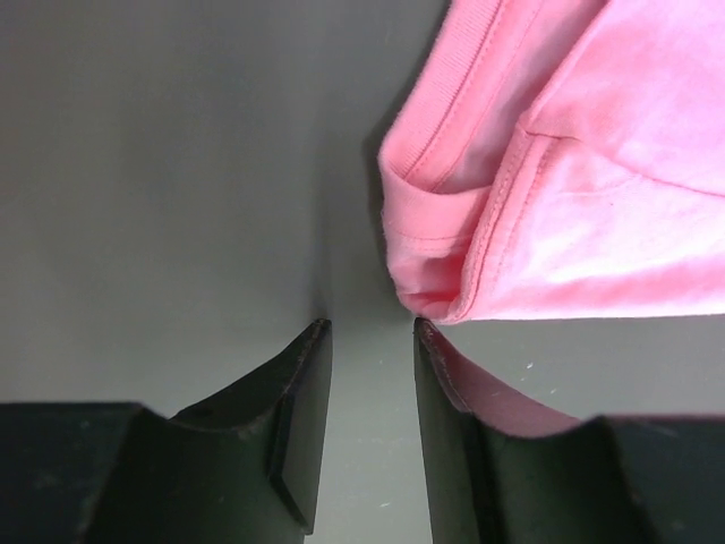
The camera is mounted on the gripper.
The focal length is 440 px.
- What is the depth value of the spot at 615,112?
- about 0.123 m
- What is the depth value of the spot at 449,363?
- about 0.105 m
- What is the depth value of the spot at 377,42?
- about 0.113 m
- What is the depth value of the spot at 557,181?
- about 0.123 m
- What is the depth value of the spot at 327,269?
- about 0.141 m
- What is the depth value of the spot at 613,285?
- about 0.157 m
